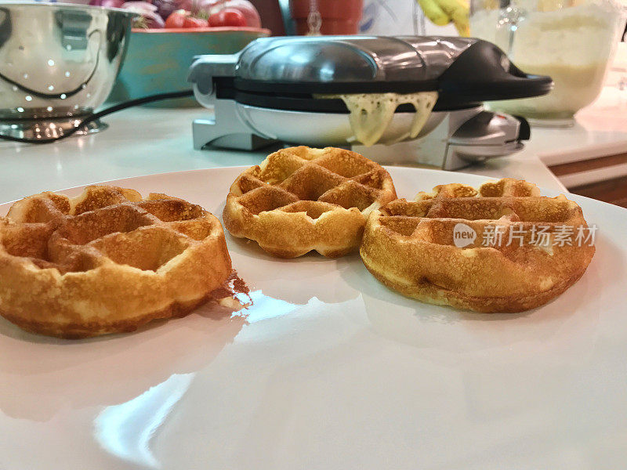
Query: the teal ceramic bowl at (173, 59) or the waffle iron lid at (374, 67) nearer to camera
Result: waffle iron lid
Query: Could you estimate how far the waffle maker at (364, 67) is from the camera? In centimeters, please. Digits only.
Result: 65.2
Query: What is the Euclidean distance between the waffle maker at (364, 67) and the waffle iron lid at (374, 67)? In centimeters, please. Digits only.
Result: 0.8
